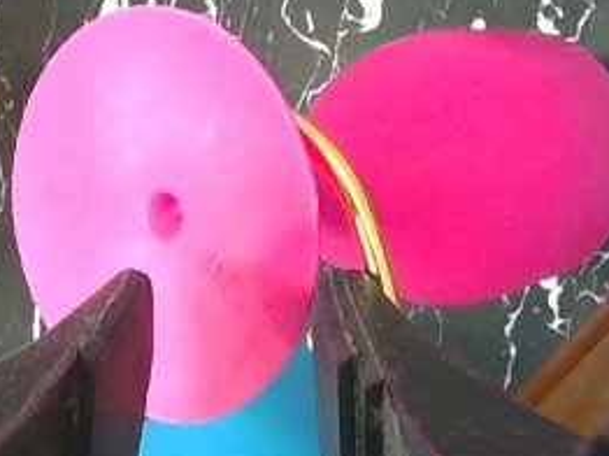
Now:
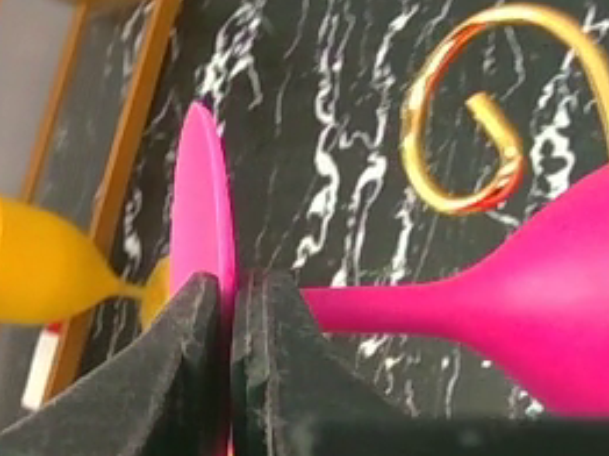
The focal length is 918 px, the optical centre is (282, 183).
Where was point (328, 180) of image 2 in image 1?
out of view
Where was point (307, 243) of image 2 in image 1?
hidden
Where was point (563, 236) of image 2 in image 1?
moved
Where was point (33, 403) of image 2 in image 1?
out of view
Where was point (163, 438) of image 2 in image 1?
on the gripper
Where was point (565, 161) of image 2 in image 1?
out of view
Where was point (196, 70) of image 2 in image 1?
out of view
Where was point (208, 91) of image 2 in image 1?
out of view
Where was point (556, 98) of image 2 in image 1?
out of view
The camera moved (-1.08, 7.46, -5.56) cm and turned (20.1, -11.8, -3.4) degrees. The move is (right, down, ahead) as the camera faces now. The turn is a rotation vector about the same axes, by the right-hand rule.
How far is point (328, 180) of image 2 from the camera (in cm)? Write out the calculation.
In image 1: out of view, so can't triangulate
Estimated depth: about 60.5 cm
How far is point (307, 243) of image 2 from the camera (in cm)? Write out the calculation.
In image 1: hidden, so can't triangulate
Estimated depth: about 60.3 cm
